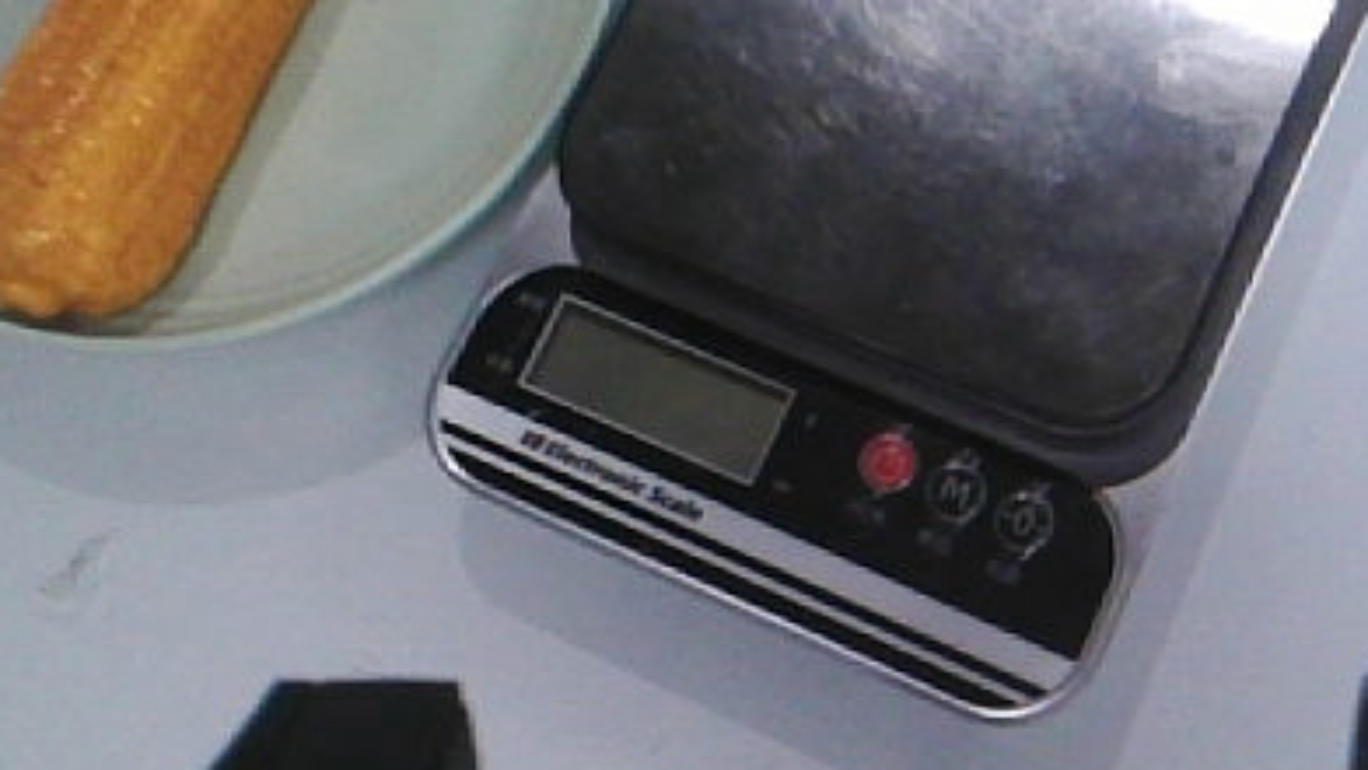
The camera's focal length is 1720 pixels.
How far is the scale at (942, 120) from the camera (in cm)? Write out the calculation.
Physical size ≈ 14.0 cm
Edge pixels: (617, 25), (1239, 305)
Apparent size = √((1239 − 617)² + (305 − 25)²) = 682 px
Depth = focal length × physical size / apparent size = 1720 × 14.0 / 682 = 35.3 cm
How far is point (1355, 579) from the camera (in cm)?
34.8
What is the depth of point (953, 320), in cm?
33.3
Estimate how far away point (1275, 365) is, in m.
0.365
